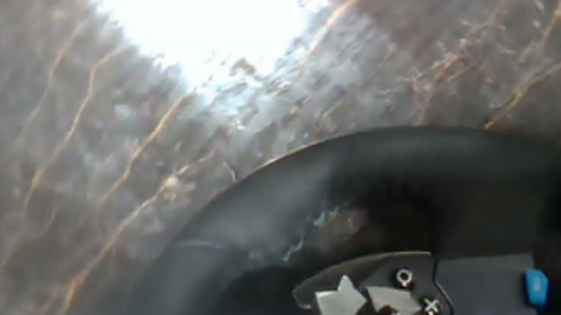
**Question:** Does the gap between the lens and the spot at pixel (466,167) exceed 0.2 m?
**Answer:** Yes.

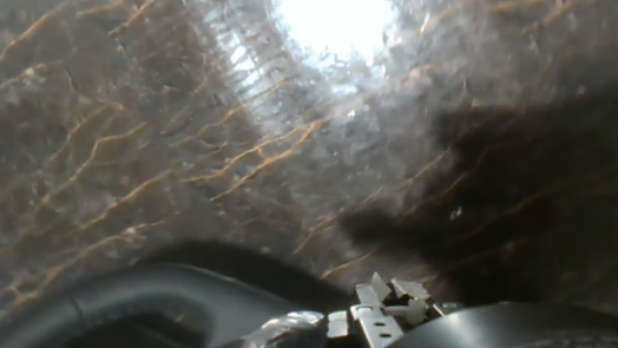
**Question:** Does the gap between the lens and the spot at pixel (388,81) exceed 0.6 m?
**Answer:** No.

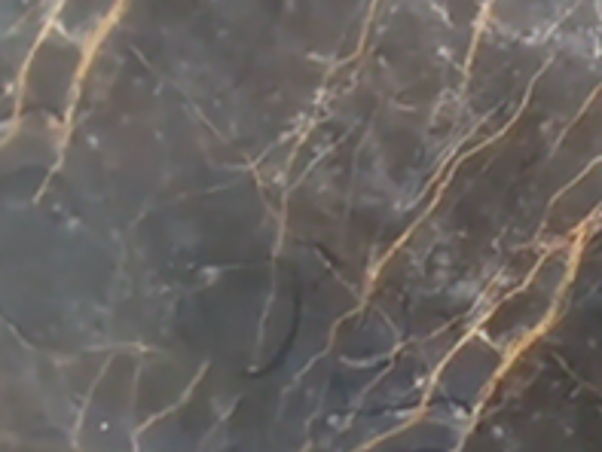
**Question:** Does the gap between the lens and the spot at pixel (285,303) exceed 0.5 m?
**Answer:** No.

